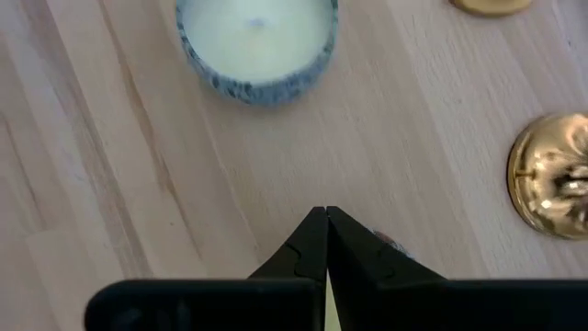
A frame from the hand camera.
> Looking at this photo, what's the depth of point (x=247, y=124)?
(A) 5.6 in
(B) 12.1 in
A
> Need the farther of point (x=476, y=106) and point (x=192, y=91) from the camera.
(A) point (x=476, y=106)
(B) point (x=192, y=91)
B
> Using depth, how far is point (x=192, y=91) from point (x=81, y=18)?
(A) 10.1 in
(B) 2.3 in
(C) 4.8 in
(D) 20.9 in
C
